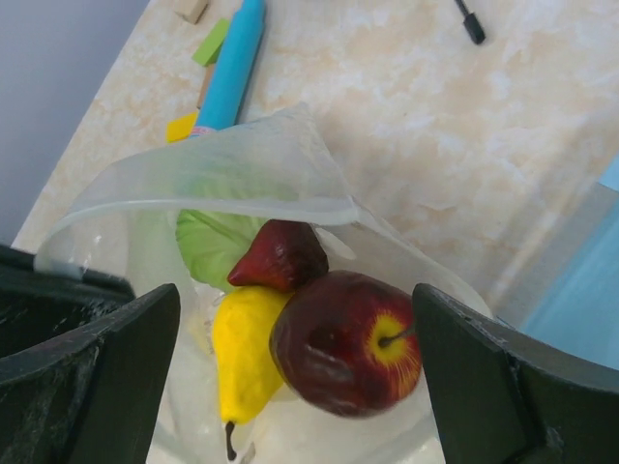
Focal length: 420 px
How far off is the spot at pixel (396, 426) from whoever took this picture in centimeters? 28.3
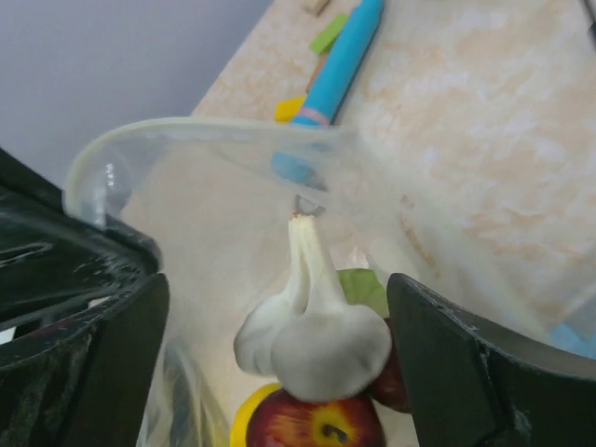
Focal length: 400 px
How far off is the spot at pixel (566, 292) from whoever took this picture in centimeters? 26.8
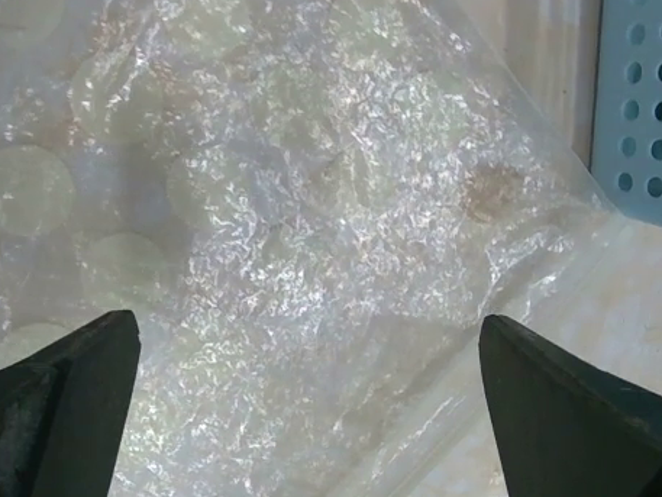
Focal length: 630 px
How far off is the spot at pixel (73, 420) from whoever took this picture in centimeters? 10.8
